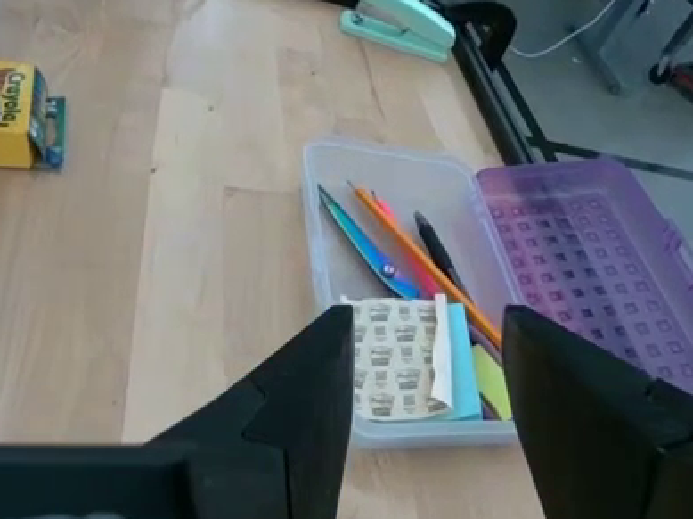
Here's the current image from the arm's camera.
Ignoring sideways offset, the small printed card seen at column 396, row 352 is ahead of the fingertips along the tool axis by 178 mm.
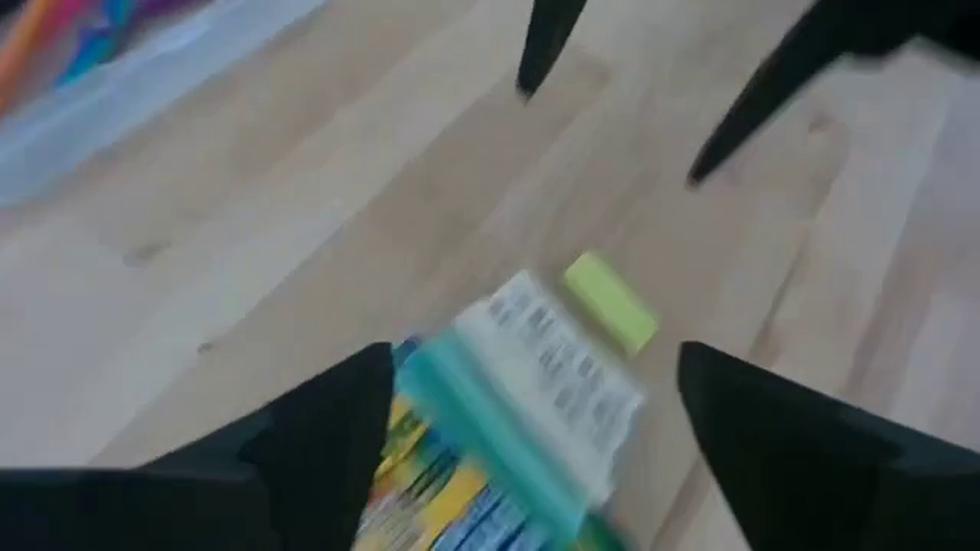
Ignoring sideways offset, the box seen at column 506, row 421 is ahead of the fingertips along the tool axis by 40 mm.
